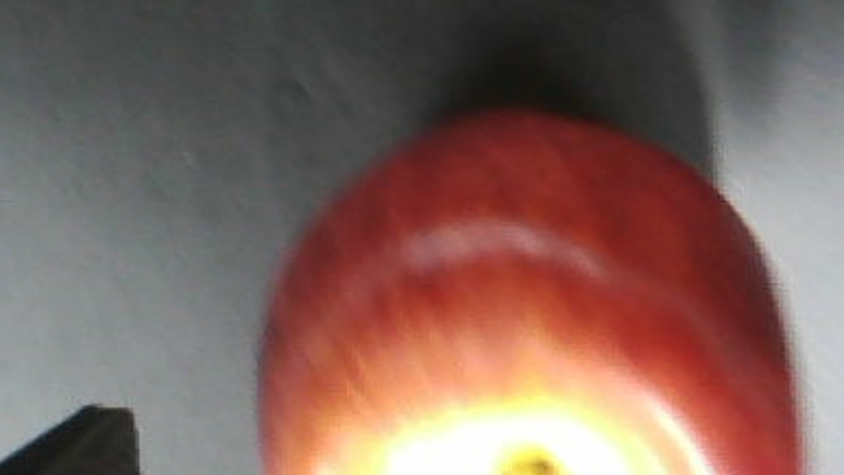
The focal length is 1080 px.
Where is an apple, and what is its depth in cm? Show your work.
Pixel: (533, 452)
Edges: (261, 450), (789, 384)
Apparent size = sqrt((789 - 261)^2 + (450 - 384)^2) = 532 px
Physical size ≈ 6.6 cm
Depth = focal length * physical size / apparent size = 1080 * 6.6 / 532 = 13.4 cm
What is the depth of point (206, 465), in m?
0.206
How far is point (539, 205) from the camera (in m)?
0.131
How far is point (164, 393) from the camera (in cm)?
20.2
